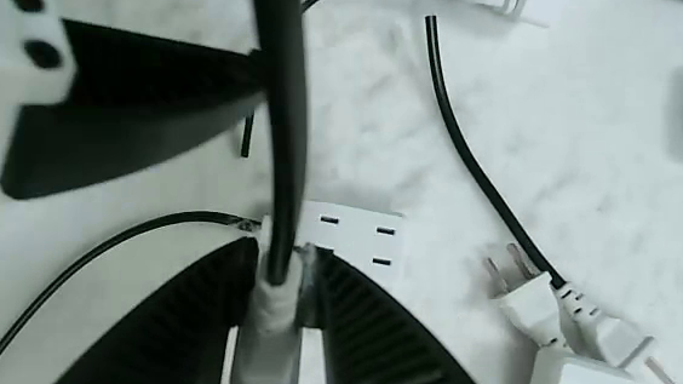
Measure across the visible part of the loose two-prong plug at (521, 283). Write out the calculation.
Actual span ≈ 3.9 cm
Opposite edges: (511, 244), (537, 343)
Span in pixels = sqrt((537 - 511)^2 + (343 - 244)^2) = 102 px
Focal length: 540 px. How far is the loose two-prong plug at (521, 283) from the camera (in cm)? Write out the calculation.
Depth = focal length * actual span / span in pixels = 540 * 3.9 / 102 = 20.6 cm
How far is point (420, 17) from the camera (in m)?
0.260
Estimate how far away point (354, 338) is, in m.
0.101
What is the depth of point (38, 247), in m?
0.217
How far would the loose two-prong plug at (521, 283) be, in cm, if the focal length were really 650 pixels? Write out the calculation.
Depth = focal length * actual span / span in pixels = 650 * 3.9 / 102 = 24.9 cm
